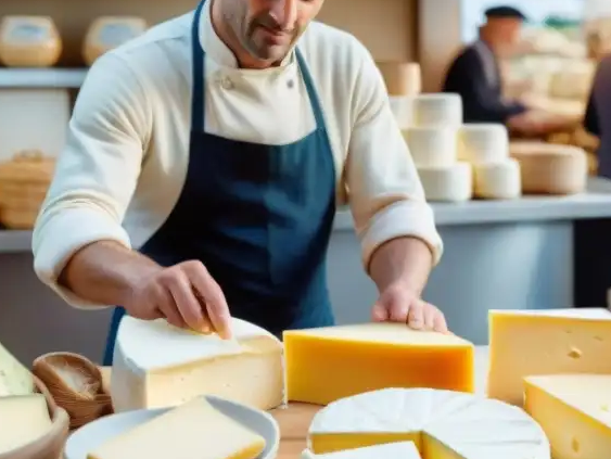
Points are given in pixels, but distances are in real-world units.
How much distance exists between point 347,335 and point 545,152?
257 cm

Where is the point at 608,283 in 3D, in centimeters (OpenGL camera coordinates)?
(129, -23, -492)

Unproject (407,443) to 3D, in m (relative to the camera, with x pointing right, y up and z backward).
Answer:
(0.14, -0.28, -1.54)

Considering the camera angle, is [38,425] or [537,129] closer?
[38,425]

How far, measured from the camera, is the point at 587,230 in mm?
5161

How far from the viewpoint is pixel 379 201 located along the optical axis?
2.47m

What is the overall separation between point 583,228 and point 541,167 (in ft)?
3.26

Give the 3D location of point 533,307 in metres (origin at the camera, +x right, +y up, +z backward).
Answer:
(0.86, -0.29, -4.36)

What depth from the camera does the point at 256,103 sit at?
2.38m

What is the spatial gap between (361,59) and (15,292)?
6.56ft

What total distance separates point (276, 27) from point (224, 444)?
2.86 feet

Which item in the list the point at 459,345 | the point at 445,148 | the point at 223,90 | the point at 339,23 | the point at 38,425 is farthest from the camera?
the point at 339,23

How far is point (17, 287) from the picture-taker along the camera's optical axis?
4.04 m

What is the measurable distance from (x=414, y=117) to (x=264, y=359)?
249 centimetres

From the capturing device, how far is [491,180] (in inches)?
164

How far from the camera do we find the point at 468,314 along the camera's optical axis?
14.0 feet

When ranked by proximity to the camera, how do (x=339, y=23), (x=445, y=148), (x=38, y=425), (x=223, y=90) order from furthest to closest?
(x=339, y=23)
(x=445, y=148)
(x=223, y=90)
(x=38, y=425)

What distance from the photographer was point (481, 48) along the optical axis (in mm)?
5938

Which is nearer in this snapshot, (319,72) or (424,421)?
(424,421)

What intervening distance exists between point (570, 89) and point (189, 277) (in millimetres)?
5934

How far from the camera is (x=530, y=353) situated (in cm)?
198

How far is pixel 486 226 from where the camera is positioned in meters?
4.24

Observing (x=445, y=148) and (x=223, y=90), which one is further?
(x=445, y=148)
